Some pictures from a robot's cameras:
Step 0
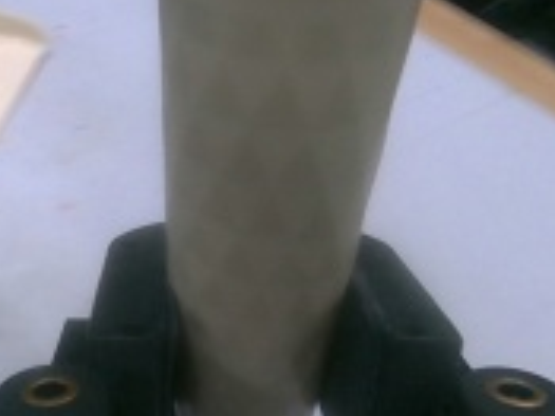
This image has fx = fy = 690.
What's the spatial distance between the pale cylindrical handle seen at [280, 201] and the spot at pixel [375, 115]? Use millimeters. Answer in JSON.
{"result_mm": 13}
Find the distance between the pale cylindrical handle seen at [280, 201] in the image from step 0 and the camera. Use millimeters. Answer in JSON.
{"result_mm": 74}
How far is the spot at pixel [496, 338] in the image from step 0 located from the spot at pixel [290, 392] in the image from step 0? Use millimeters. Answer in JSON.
{"result_mm": 256}
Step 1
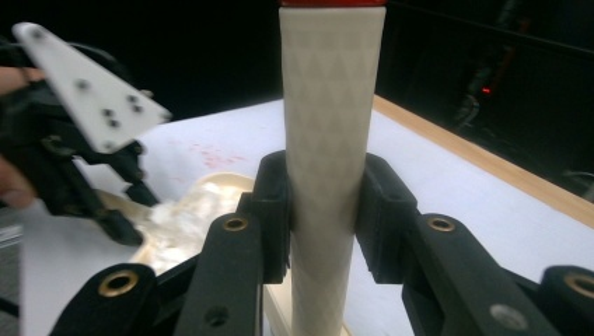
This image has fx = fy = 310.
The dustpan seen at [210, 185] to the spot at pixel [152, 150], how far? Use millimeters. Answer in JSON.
{"result_mm": 125}
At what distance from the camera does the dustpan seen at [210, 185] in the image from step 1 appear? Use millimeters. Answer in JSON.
{"result_mm": 303}
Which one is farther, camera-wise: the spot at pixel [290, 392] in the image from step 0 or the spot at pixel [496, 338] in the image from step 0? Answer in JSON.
{"result": "spot at pixel [496, 338] in the image from step 0"}
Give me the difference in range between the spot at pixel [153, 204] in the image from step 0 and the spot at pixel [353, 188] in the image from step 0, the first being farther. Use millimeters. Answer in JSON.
{"result_mm": 263}
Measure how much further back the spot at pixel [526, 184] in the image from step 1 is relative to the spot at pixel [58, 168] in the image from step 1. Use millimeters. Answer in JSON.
{"result_mm": 217}
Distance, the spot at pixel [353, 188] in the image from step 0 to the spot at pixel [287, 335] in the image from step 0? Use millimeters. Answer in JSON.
{"result_mm": 20}
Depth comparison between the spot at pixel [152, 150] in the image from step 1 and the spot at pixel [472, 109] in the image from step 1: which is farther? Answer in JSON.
{"result": "spot at pixel [472, 109] in the image from step 1"}
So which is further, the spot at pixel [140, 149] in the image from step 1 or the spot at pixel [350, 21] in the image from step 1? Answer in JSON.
{"result": "spot at pixel [140, 149] in the image from step 1"}
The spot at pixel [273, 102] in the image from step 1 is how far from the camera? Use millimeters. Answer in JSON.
{"result_mm": 520}
